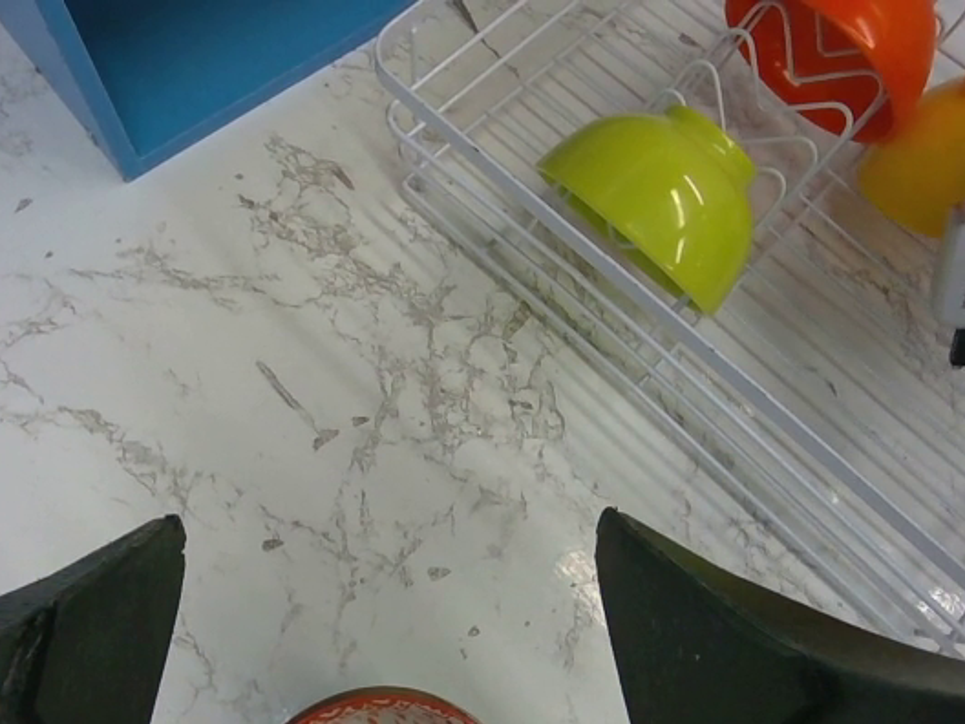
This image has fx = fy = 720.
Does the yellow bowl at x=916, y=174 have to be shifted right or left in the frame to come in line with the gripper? left
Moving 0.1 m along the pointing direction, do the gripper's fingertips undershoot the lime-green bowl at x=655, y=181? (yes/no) yes
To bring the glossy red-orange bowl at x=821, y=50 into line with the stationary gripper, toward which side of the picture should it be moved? left
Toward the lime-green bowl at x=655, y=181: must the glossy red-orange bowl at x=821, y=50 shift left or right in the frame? left
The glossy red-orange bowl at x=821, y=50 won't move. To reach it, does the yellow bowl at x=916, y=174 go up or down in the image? up
